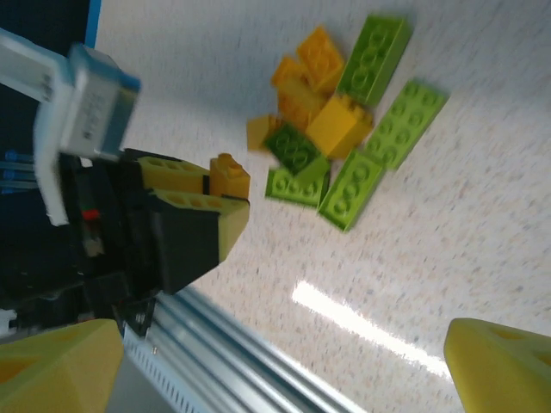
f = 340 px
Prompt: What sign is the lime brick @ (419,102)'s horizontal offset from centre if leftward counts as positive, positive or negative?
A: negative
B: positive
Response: A

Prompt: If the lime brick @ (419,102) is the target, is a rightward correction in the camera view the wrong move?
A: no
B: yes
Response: A

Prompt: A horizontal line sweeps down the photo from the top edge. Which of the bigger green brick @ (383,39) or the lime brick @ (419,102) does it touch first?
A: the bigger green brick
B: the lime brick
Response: A

